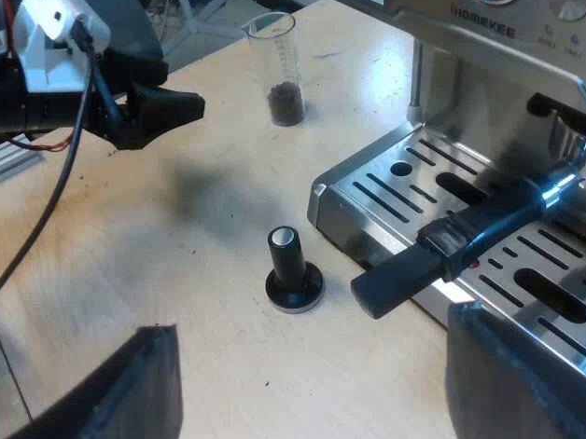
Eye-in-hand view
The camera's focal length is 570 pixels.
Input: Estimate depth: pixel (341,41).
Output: Around 0.767 metres
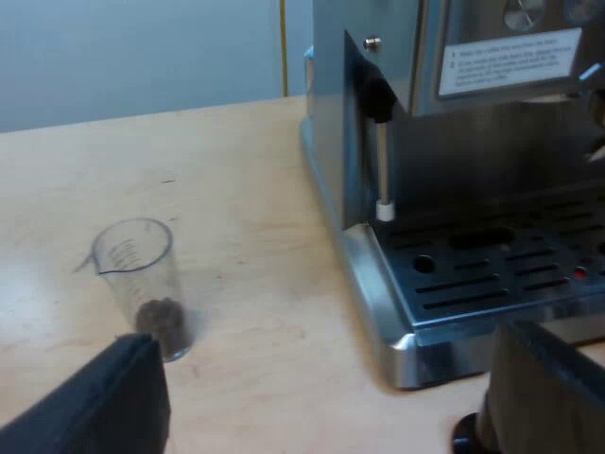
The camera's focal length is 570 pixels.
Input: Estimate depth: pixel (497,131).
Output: Around 0.446 metres
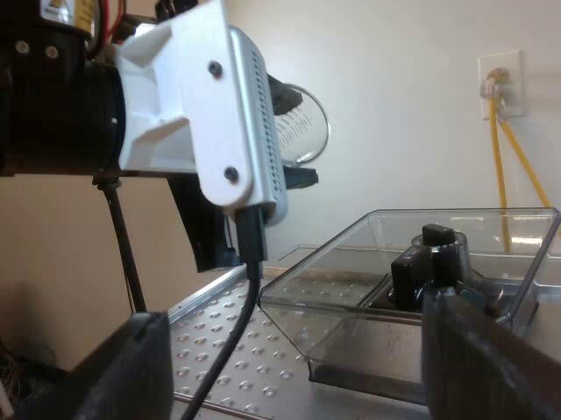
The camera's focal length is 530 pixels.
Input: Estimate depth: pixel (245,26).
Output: Around 1.280 metres
